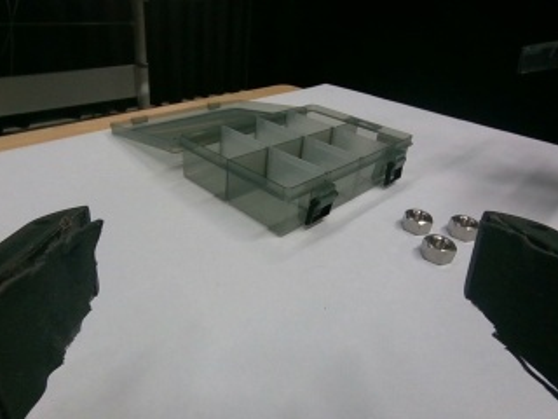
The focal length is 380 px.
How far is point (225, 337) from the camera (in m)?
0.205
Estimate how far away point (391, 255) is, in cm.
27.8
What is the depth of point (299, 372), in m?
0.190
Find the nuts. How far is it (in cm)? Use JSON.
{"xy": [438, 252], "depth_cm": 26.9}
